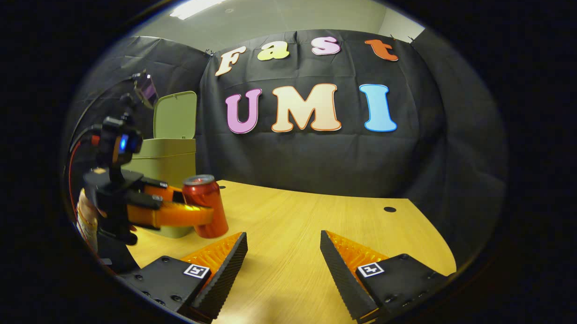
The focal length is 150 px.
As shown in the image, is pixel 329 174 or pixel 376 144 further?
pixel 329 174

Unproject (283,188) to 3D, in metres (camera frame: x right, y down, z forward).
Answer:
(-0.025, 0.159, 0.808)

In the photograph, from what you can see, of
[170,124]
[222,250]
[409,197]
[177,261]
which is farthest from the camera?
[409,197]

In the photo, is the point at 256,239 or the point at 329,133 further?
the point at 329,133

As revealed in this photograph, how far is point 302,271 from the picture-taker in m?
0.207

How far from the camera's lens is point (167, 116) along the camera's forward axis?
1.203 feet

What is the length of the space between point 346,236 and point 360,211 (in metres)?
0.185

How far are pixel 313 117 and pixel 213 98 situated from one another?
2.517 feet

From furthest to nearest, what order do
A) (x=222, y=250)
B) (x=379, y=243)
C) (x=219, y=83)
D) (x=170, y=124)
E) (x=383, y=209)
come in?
(x=219, y=83), (x=383, y=209), (x=170, y=124), (x=379, y=243), (x=222, y=250)

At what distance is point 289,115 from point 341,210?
55.6cm

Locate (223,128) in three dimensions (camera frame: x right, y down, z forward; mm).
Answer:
(-427, -267, 935)

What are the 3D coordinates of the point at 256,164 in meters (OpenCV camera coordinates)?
(-0.181, 0.014, 0.858)

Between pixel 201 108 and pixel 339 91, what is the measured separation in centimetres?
100.8

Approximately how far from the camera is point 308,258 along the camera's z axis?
0.814ft

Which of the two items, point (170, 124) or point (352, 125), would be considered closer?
point (170, 124)

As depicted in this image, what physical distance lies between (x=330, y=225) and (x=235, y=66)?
3.980ft

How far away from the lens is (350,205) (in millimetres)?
545

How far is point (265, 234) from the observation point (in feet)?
1.132

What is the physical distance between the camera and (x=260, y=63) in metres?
0.785

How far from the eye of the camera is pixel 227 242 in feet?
0.353

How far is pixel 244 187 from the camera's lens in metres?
0.823

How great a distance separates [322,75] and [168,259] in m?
0.879

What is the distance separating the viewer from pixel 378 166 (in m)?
0.611
